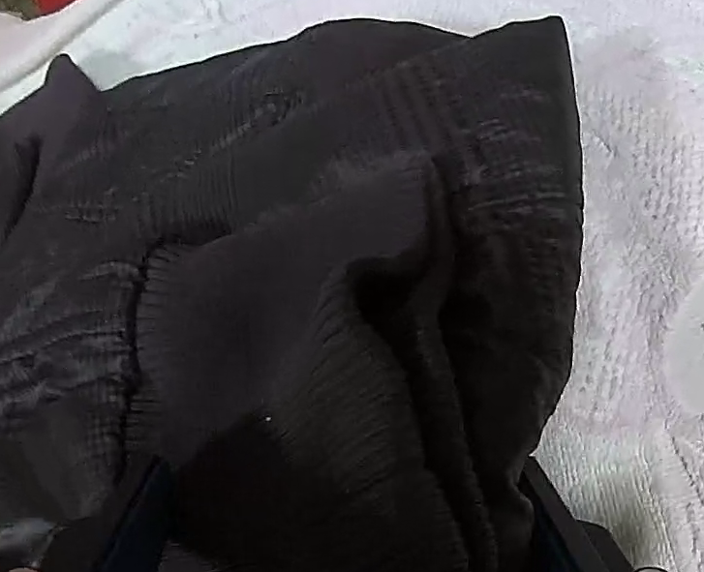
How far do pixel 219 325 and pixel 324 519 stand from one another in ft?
0.171

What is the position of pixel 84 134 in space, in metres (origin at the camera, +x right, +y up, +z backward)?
(-0.130, 0.076, -0.265)

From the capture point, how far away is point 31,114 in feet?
1.014

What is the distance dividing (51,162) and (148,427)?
0.196 metres

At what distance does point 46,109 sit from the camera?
300 millimetres

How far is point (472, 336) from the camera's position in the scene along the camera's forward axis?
0.114 m

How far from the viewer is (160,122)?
23.8cm

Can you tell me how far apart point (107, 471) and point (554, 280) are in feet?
0.359

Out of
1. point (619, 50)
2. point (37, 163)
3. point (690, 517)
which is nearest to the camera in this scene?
point (690, 517)

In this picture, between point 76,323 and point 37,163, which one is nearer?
point 76,323

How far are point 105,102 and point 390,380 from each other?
24.2cm

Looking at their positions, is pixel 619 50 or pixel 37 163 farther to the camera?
pixel 37 163

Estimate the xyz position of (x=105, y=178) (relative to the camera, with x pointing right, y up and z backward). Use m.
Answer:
(-0.104, 0.046, -0.235)

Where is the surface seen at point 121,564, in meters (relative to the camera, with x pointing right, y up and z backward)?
(-0.037, -0.045, -0.084)

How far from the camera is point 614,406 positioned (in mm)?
140

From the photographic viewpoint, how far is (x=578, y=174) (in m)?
0.130

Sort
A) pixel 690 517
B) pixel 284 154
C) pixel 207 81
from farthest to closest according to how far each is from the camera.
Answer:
pixel 207 81 → pixel 284 154 → pixel 690 517

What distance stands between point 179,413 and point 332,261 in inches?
1.87

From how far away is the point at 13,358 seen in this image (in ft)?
0.539

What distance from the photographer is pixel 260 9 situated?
0.298m

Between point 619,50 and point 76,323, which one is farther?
point 619,50

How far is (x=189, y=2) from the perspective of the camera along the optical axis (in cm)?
34.1

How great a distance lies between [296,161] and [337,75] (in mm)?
51
